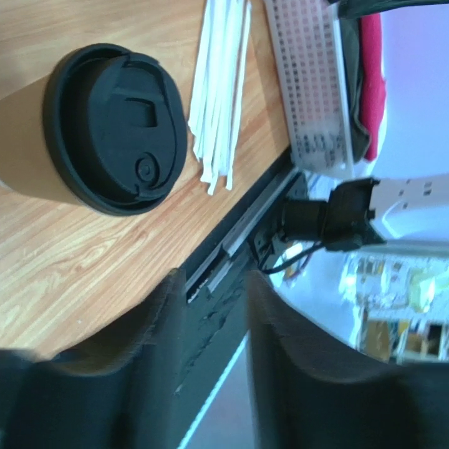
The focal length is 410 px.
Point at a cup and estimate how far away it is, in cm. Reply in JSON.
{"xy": [83, 130], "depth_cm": 18.3}
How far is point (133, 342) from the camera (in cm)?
8.1
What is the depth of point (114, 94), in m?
0.194
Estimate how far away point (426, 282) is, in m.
0.837
